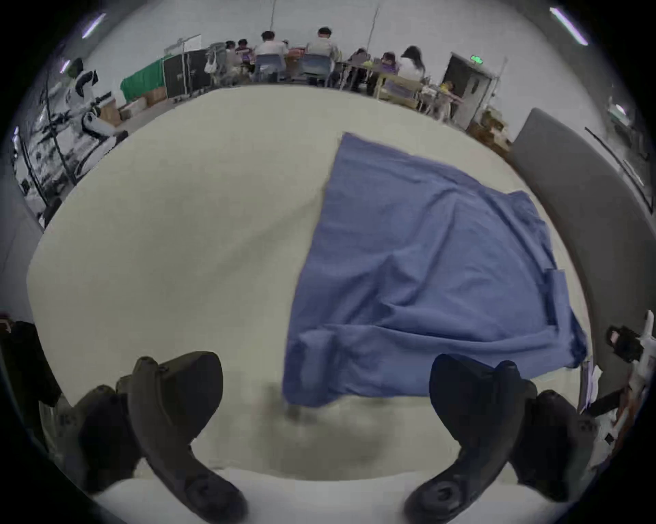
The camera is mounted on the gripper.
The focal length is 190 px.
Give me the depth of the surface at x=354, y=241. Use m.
0.211
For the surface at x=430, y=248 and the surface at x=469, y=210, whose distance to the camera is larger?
surface at x=469, y=210
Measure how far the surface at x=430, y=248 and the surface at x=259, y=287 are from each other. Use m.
0.200
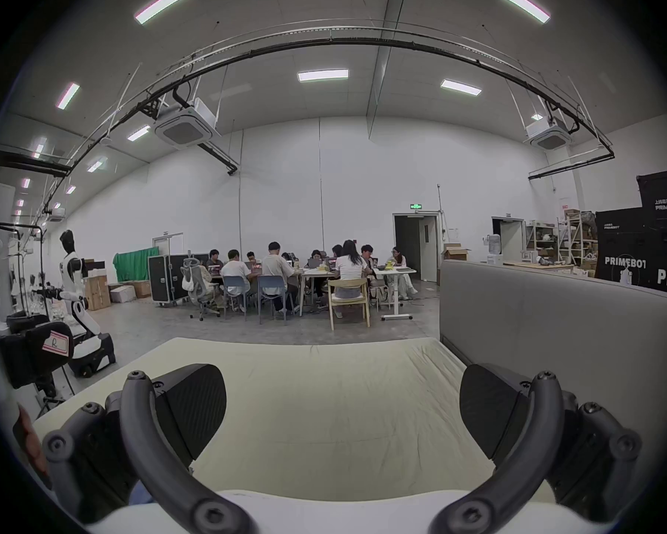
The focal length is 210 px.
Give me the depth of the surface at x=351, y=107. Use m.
5.255
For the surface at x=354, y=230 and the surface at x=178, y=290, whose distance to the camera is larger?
surface at x=354, y=230
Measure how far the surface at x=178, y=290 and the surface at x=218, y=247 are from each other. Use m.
2.030
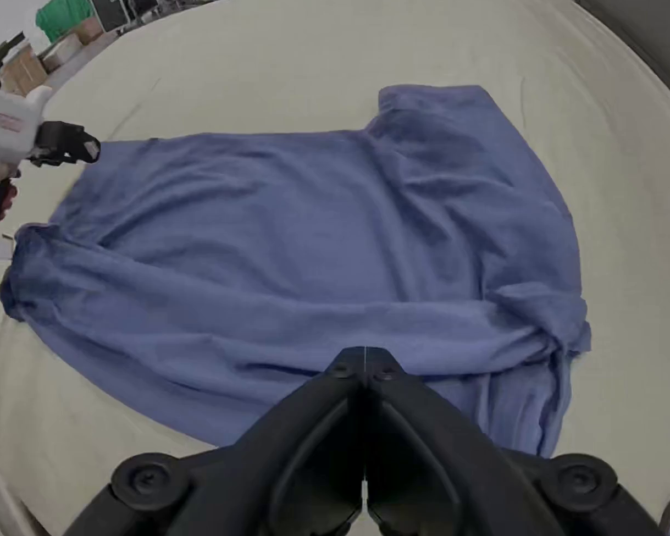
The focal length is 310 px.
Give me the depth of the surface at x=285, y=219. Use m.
0.275
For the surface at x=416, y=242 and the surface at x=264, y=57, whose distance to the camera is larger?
surface at x=264, y=57
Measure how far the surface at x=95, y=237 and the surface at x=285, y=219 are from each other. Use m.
0.248
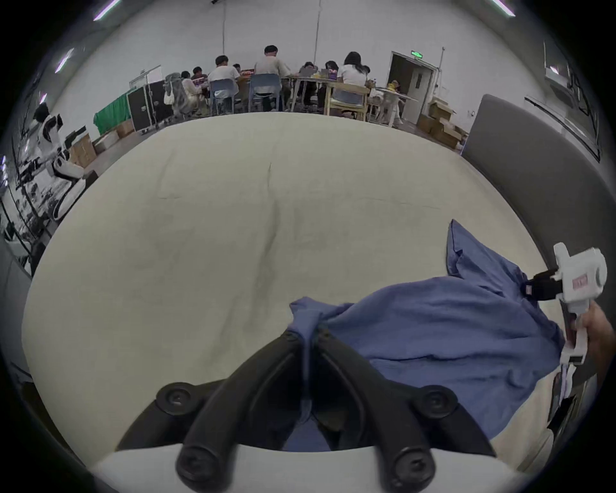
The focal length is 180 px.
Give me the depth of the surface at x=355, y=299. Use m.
0.204
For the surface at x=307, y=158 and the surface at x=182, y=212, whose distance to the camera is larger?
surface at x=307, y=158
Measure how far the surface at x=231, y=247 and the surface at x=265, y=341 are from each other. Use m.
0.132
